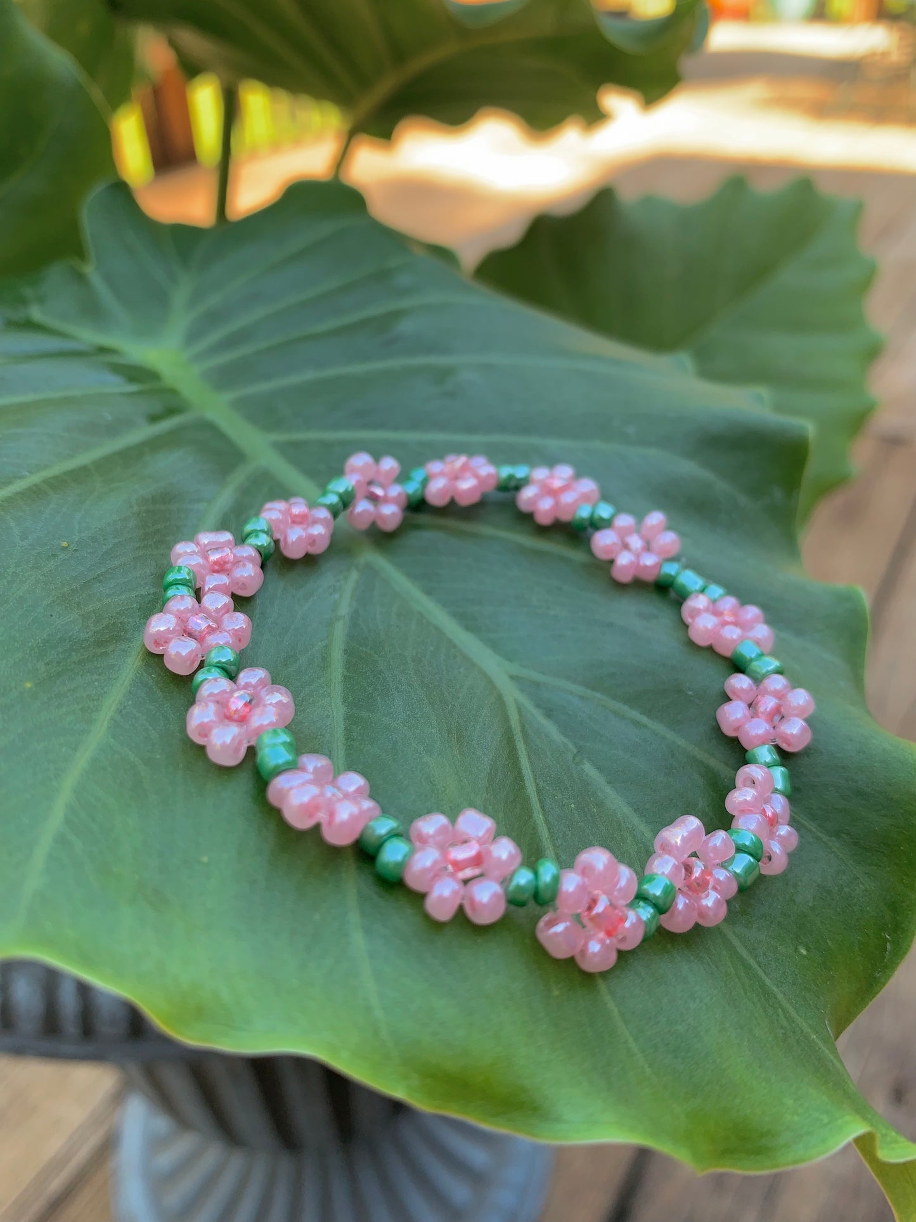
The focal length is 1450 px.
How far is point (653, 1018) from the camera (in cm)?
13.0
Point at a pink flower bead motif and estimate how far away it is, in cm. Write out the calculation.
Location: (593, 913)
Edge pixels: (579, 966), (610, 853)
Size in the image = √((610 − 579)² + (966 − 853)²) = 117 px
Real size ≈ 1.1 cm
Distance = focal length × real size / size in the image = 1450 × 1.1 / 117 = 13.6 cm
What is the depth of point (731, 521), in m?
0.170
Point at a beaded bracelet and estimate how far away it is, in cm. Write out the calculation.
Location: (470, 839)
Edge pixels: (167, 576), (793, 845)
Size in the image = √((793 − 167)² + (845 − 576)²) = 681 px
Real size ≈ 6.5 cm
Distance = focal length × real size / size in the image = 1450 × 6.5 / 681 = 13.8 cm
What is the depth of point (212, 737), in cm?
13.4
